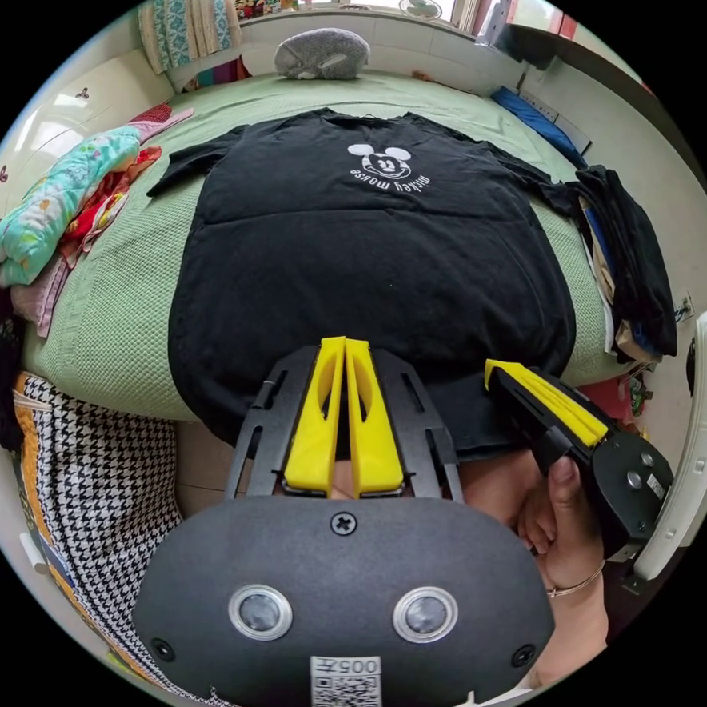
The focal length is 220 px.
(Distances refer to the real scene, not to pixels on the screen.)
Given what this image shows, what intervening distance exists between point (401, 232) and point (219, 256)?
224mm

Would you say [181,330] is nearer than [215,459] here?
Yes

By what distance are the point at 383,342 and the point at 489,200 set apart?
1.013ft

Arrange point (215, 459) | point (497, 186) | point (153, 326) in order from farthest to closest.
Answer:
point (215, 459)
point (497, 186)
point (153, 326)

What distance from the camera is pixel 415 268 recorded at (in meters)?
0.24

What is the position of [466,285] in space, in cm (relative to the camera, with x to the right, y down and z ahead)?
(13.0, -7.7, 23.3)

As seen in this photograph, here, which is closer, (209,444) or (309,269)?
(309,269)

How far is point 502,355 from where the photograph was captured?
0.23 m

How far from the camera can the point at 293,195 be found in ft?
0.83

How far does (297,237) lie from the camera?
0.785 ft

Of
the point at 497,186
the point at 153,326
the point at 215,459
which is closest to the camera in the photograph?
the point at 153,326

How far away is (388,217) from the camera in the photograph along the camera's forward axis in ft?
0.84

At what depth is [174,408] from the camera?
0.747 feet

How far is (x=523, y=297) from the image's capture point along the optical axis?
0.23m

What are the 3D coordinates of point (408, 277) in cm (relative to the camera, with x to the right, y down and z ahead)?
(6.0, -8.3, 23.3)

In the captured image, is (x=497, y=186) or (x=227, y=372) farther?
(x=497, y=186)

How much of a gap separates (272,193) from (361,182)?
125 millimetres

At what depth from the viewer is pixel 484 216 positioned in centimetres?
26.7

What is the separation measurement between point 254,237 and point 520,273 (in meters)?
0.34

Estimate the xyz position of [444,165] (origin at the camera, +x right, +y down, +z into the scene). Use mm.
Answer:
(161, -327, 293)

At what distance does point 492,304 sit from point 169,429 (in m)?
0.82

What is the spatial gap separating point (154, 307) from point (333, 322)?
0.23m

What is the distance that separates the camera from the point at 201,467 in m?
0.55
